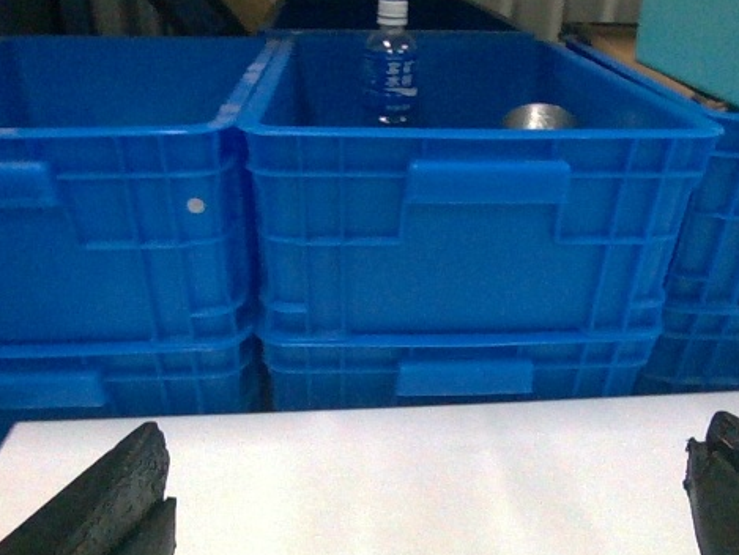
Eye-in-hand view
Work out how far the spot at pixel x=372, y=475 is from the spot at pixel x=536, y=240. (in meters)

approximately 0.193 m

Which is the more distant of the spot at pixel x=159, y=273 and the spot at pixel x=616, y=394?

the spot at pixel x=616, y=394

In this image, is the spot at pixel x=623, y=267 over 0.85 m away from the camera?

no

